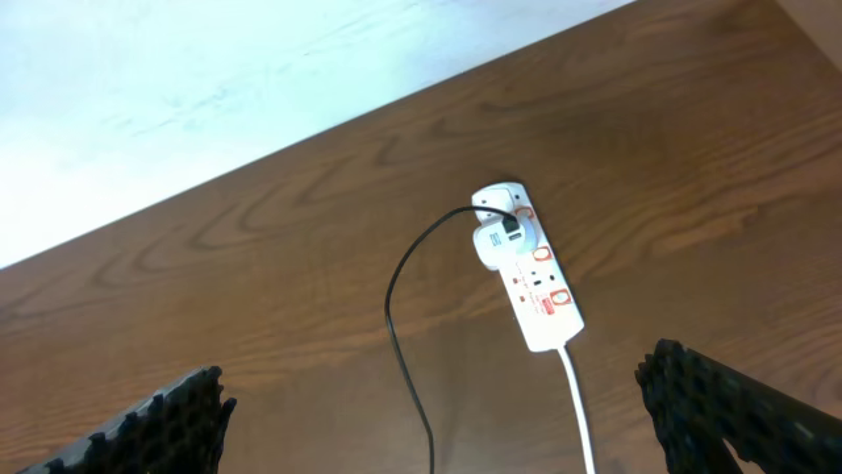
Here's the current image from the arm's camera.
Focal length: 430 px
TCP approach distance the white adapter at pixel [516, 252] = 0.36 m.
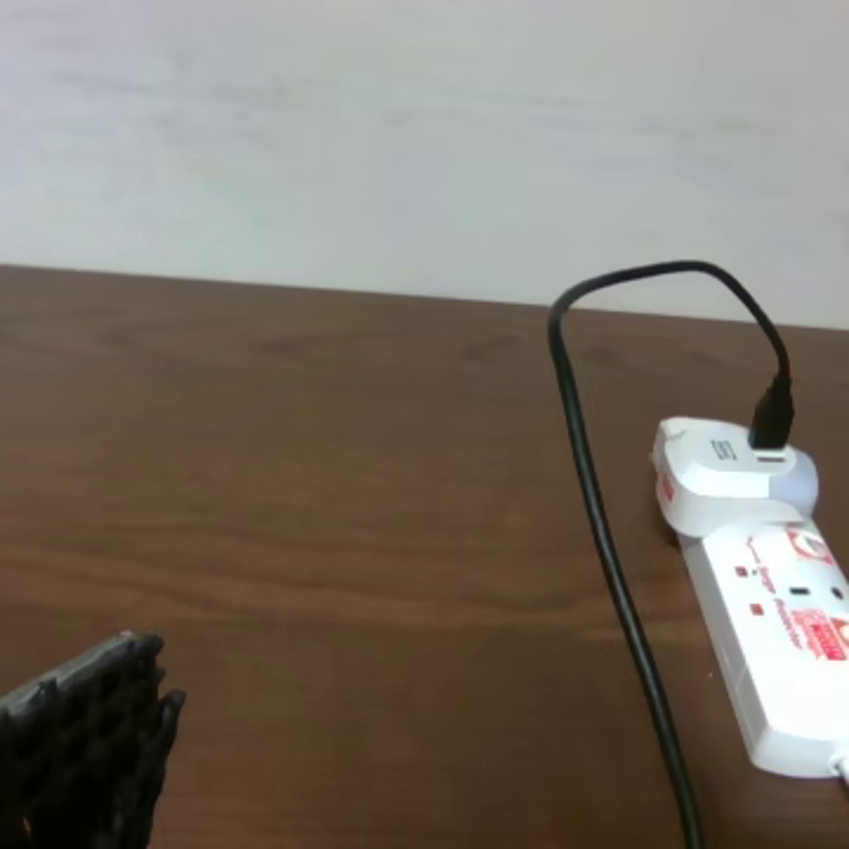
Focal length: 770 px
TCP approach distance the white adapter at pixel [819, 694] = 0.13 m.
